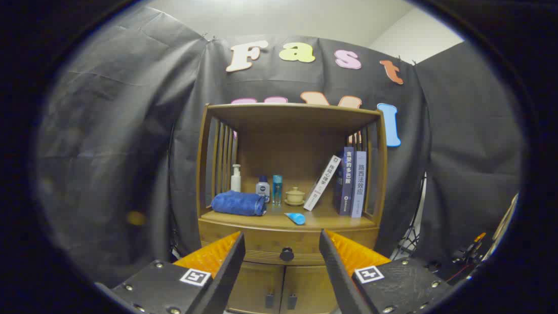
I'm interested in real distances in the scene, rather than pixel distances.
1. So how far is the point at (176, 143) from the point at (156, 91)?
Estimated: 14.2 inches.
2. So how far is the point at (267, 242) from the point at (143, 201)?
Estimated: 28.6 inches.
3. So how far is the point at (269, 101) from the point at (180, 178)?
Estimated: 27.8 inches.
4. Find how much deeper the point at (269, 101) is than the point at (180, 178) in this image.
Approximately 6.2 inches.
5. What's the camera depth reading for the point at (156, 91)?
The camera is 23.7 inches from the point at (156, 91).
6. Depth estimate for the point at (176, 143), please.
Approximately 30.9 inches.
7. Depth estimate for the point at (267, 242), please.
Roughly 15.5 inches.
